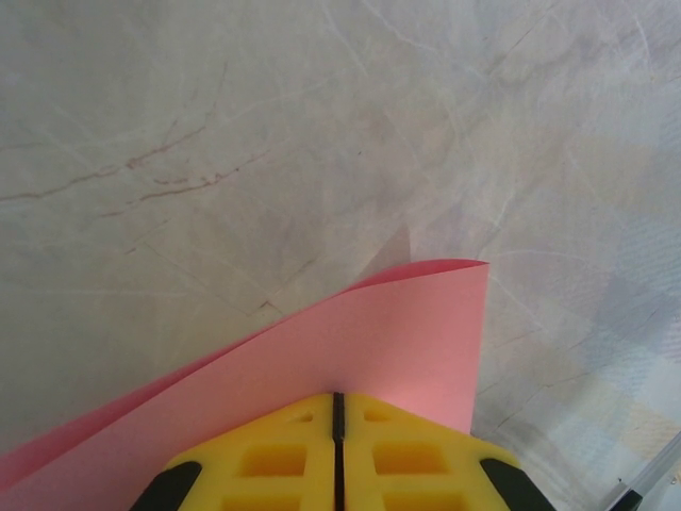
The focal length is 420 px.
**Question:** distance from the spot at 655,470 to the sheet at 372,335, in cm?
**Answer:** roughly 52.2 cm

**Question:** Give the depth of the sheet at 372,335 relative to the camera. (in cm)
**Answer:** roughly 9.0 cm

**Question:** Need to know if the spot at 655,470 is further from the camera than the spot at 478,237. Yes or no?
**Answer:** yes

